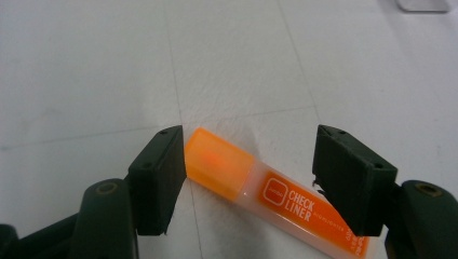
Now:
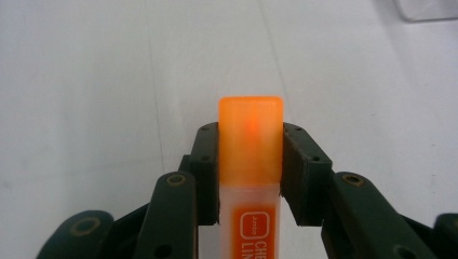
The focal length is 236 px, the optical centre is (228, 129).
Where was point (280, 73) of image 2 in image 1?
[295, 49]
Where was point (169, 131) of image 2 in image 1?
[187, 97]
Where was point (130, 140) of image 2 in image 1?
[146, 106]
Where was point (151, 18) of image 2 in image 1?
out of view
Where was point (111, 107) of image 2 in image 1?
[125, 71]
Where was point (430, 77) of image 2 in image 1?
[427, 60]
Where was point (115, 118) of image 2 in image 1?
[129, 82]
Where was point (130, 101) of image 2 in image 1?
[145, 67]
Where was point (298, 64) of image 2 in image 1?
[311, 41]
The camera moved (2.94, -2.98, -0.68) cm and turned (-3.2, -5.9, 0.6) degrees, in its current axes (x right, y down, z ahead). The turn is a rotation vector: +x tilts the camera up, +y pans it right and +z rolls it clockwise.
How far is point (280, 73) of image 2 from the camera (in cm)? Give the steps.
Match in image 1: (295, 49)
Lens distortion: small
With the camera's turn undone = (295, 49) rotated by (3.2, 5.9, -0.6) degrees = (323, 30)
Shift in x = 323 - 280 = 43 px
Pixels from centre = 323 - 228 = 95 px
Depth = (focal length × move right - pixels from centre × move ahead) / shift = (236 × 2.94 - 95 × (-0.68)) / 43 = (693.84 - (-64.6)) / 43 = 758.44 / 43 = 17.6 cm
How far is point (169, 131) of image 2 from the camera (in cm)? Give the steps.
Match in image 1: (187, 97)
Lens distortion: small
With the camera's turn undone = (187, 97) rotated by (3.2, 5.9, -0.6) degrees = (211, 84)
Shift in y = 84 - 131 = -47 px
Pixels from centre = 84 - 129 = -45 px
Depth = (focal length × move down - pixels from centre × move ahead) / shift = (236 × (-2.98) - (-45) × (-0.68)) / (-47) = (-703.28 - 30.6) / (-47) = -733.88 / (-47) = 15.6 cm
